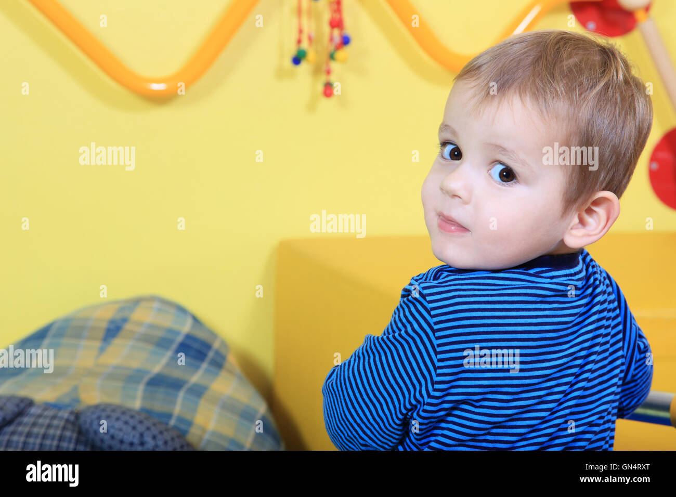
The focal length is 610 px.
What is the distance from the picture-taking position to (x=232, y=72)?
1.06 m

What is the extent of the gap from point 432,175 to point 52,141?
31.5 inches

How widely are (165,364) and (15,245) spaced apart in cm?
34

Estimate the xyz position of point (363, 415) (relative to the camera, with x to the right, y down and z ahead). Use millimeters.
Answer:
(18, 118, 433)

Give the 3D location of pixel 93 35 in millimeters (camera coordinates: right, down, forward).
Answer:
(-395, -344, 992)

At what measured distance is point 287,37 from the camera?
106 centimetres

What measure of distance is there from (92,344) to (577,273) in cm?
81

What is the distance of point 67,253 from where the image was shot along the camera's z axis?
1065mm

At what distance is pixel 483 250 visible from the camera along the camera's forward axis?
422mm

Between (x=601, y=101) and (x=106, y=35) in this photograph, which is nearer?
(x=601, y=101)

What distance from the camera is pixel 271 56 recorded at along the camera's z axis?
1062mm

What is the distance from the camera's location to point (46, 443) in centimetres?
79

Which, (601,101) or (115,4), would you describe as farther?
(115,4)

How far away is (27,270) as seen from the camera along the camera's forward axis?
1.06 meters

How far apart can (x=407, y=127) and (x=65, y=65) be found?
23.3 inches

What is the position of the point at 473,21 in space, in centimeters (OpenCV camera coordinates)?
(25, -41, 111)

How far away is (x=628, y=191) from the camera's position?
120cm

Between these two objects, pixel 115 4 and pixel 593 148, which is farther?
pixel 115 4

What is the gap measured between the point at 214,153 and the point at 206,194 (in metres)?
0.07

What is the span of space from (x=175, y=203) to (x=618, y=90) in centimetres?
82

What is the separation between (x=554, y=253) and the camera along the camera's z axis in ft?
1.47
